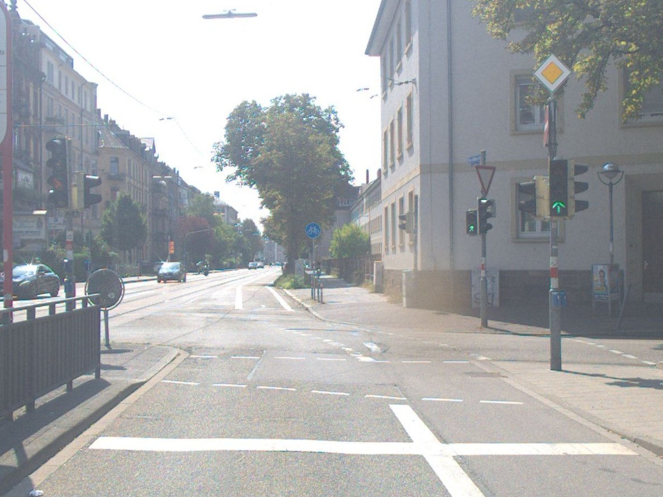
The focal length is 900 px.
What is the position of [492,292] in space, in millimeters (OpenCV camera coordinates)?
(4669, 1218, 26071)

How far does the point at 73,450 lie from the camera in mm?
7175

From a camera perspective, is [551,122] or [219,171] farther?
[219,171]

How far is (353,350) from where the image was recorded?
634 inches

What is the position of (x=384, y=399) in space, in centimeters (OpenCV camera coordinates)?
(63, 170, 1052)

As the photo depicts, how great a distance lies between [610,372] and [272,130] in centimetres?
4424

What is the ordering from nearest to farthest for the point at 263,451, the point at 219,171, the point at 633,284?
the point at 263,451 < the point at 633,284 < the point at 219,171

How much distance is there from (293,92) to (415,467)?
6259 centimetres

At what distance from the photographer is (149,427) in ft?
27.2

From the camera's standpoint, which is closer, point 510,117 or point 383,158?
point 510,117

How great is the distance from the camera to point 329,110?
2656 inches

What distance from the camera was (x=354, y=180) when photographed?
67.3 metres

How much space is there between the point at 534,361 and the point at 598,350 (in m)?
1.96

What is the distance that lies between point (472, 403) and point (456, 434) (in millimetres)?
1985

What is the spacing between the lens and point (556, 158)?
25.8 metres

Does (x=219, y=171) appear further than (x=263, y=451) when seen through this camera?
Yes

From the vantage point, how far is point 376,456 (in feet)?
24.0

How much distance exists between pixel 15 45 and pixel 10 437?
3312mm

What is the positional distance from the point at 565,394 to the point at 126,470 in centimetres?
602

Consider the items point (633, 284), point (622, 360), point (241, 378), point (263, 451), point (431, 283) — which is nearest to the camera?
point (263, 451)

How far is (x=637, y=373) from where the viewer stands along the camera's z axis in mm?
12740

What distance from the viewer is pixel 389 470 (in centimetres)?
679

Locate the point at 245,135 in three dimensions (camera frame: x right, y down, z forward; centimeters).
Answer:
(-672, -843, 6992)
